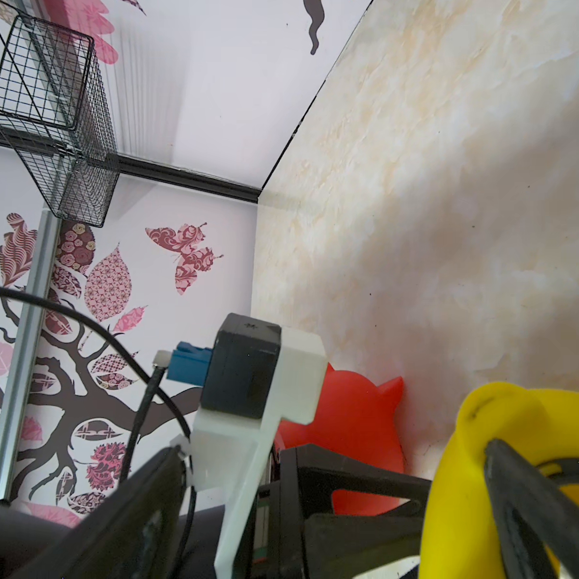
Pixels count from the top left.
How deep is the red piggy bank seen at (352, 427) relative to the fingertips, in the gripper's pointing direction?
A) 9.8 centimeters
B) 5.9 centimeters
A

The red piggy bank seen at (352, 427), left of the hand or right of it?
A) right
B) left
A

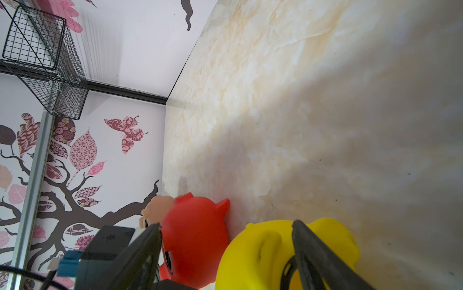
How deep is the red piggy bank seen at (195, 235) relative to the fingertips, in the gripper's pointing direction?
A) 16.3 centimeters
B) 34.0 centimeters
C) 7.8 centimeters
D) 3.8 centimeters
C

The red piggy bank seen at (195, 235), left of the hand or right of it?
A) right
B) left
B

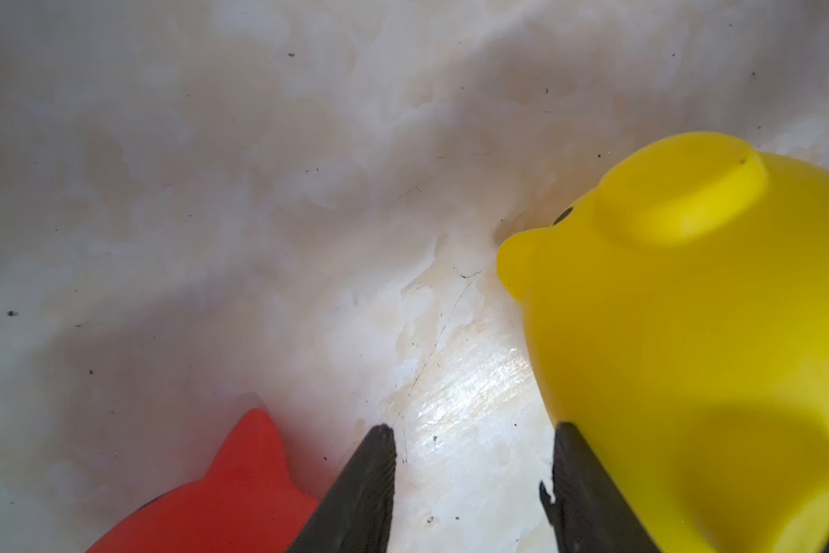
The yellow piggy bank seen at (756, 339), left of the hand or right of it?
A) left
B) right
B

